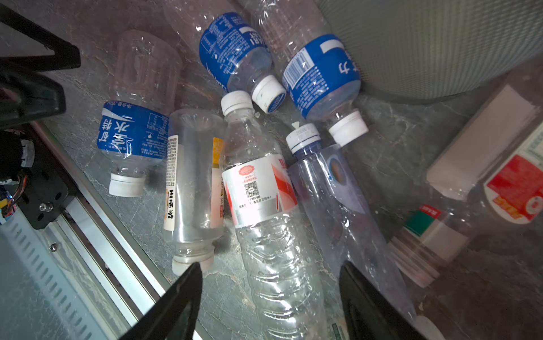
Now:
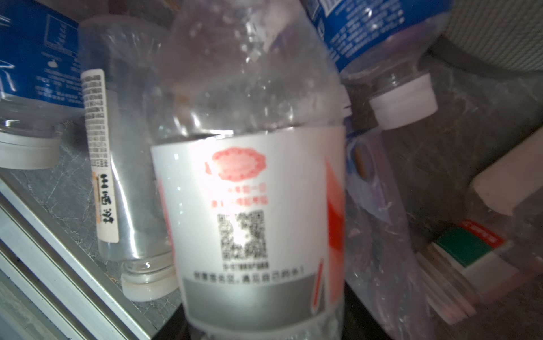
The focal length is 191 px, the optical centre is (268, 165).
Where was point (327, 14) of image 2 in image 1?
[292, 88]
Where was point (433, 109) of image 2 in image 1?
[364, 130]
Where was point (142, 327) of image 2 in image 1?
hidden
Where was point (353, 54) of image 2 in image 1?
[309, 107]
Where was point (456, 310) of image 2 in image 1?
[424, 274]
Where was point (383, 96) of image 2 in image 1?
[333, 126]
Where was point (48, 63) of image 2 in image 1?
[148, 136]
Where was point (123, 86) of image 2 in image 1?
[186, 142]
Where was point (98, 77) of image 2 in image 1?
[175, 139]
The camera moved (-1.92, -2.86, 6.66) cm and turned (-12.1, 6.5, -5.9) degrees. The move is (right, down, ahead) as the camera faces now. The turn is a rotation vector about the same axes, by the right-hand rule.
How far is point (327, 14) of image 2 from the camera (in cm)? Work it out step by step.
In image 1: (292, 88)
Lens distortion: small, but non-square pixels can throw off triangulation
Estimated depth: about 10.1 cm
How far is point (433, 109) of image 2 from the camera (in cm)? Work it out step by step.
In image 1: (364, 130)
Lens distortion: small
Corrected for the turn = (364, 130) rotated by (12.1, -6.5, 5.9) degrees = (348, 98)
Disparity in x = 348 - 433 = -85 px
Pixels from centre = 348 - 268 = 80 px
Depth = (focal length * move right - pixels from centre * move ahead) / disparity = (191 * (-1.92) - 80 * 6.66) / (-85) = (-366.72 - 532.8) / (-85) = -899.52 / (-85) = 10.6 cm
